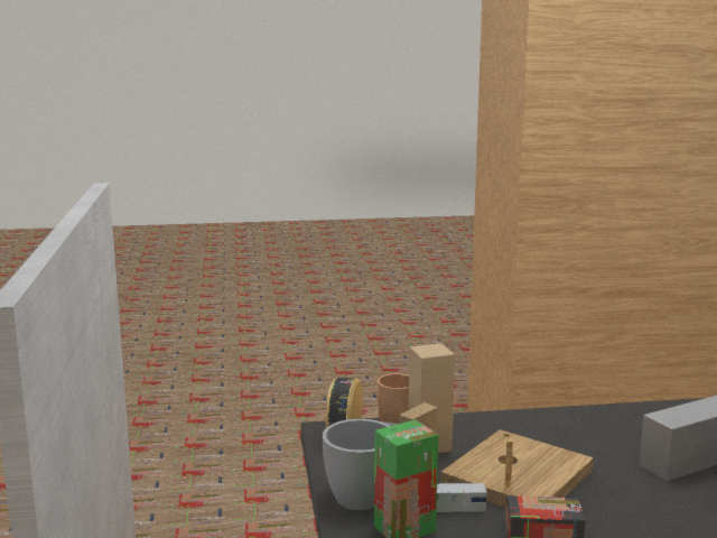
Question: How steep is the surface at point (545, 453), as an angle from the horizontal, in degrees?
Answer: 0 degrees.

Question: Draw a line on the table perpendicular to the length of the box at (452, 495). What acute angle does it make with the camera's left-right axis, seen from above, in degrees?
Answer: 88 degrees.

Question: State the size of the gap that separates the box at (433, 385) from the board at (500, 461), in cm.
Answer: 4 cm.

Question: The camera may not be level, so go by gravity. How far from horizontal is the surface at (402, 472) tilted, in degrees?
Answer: 90 degrees.

